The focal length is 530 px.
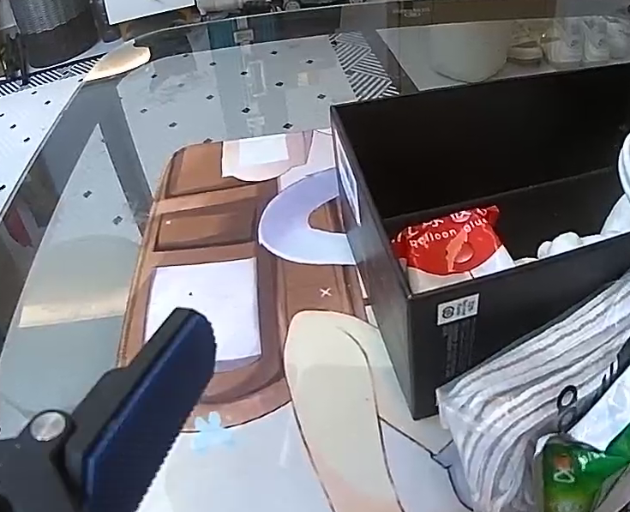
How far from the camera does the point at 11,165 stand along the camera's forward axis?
1.264 meters

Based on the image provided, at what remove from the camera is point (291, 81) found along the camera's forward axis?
0.433 m

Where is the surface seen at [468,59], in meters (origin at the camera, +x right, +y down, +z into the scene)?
(0.134, -0.175, 0.432)

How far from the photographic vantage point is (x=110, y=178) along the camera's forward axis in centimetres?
35.3

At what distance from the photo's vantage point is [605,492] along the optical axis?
0.122 m

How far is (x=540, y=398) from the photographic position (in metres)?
0.133

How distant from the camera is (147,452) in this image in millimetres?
92

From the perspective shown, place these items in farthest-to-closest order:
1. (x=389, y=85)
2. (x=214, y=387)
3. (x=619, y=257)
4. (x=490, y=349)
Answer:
1. (x=389, y=85)
2. (x=214, y=387)
3. (x=490, y=349)
4. (x=619, y=257)

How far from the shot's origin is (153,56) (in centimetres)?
52.5

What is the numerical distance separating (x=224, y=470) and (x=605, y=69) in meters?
0.265

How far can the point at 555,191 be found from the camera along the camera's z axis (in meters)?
0.274

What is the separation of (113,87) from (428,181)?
361 mm

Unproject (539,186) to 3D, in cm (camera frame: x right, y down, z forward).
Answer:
(12.7, -3.8, 27.7)

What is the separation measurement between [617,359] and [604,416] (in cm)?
2.1

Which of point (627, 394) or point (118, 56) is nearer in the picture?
point (627, 394)

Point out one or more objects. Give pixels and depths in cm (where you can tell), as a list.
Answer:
- green sachet [578,479]: 11.8 cm
- glass table [36,189]
- printed mat [235,309]: 25.1 cm
- red-and-white pack [447,243]: 22.4 cm
- striped packet [552,377]: 13.7 cm

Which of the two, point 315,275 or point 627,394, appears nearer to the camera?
point 627,394

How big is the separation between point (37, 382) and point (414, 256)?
0.634 feet
